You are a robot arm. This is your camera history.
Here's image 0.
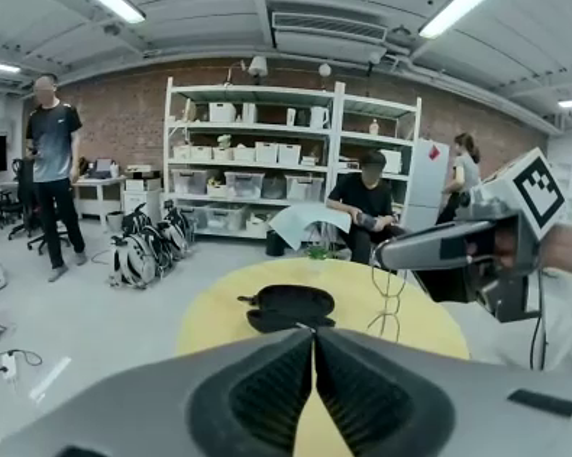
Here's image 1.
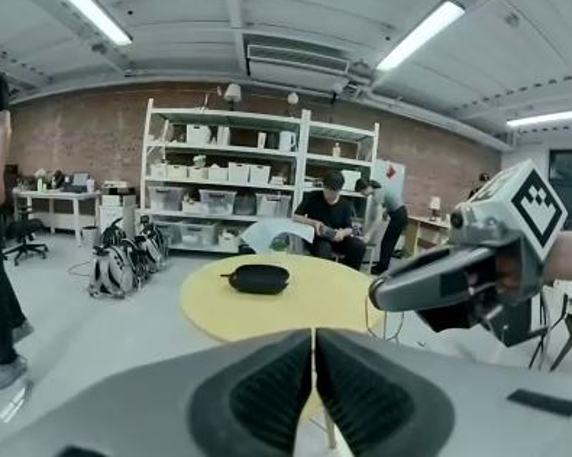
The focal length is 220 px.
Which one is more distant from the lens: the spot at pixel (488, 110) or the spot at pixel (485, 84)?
spot at pixel (488, 110)

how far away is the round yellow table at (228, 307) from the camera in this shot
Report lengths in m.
0.5

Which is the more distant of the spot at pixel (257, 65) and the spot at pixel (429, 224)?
spot at pixel (429, 224)

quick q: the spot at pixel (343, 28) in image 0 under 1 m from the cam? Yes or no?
No.

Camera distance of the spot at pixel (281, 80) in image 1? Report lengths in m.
2.8

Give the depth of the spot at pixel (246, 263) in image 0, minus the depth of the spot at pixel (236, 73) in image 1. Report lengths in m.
-0.5

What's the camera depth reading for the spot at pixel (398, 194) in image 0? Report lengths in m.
2.5

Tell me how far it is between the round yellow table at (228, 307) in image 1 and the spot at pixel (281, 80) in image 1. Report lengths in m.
3.2

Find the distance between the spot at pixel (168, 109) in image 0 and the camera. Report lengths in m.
2.2

